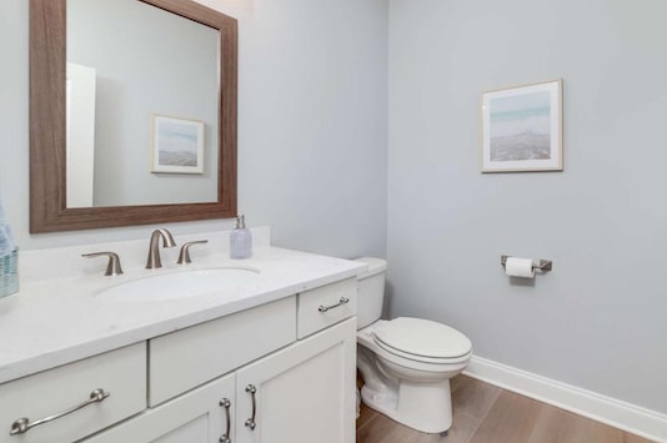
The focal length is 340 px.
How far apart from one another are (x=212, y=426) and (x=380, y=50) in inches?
88.0

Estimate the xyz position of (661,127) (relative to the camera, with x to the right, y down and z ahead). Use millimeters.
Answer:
(1466, -420, 1442)

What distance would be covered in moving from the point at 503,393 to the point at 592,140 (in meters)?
1.42

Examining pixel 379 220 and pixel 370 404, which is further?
pixel 379 220

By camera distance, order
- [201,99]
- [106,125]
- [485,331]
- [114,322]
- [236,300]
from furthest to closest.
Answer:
[485,331] → [201,99] → [106,125] → [236,300] → [114,322]

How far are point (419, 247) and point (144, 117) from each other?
170 cm

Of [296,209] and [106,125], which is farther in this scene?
[296,209]

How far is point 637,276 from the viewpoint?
5.05 ft

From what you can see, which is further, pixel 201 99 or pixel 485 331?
pixel 485 331

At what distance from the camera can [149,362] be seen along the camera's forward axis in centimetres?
74

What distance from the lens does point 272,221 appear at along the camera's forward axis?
5.42 ft

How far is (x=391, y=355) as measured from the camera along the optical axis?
1596 mm

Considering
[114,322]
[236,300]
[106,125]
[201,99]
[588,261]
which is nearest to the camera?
[114,322]

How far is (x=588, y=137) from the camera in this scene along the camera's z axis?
1617mm

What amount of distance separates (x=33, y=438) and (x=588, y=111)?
221cm

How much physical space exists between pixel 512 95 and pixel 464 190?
1.92 feet

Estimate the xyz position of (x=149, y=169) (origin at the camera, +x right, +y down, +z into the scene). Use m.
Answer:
(-0.67, -0.20, 1.27)

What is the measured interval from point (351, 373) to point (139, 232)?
0.90 meters

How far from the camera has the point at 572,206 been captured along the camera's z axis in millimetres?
1684

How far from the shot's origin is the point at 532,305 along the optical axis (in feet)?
6.03

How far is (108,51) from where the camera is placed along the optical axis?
115cm

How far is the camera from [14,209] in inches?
39.5

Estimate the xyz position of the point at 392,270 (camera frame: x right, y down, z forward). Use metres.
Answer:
(0.42, 0.33, 2.39)
